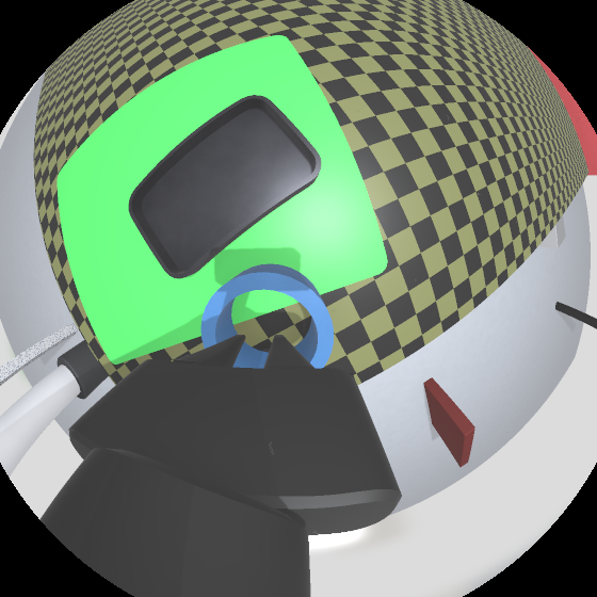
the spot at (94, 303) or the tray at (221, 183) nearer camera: the tray at (221, 183)
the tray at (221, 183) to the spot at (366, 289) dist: 164 millimetres
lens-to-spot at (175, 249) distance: 171 millimetres
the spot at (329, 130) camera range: 150 millimetres
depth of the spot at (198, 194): 159 millimetres
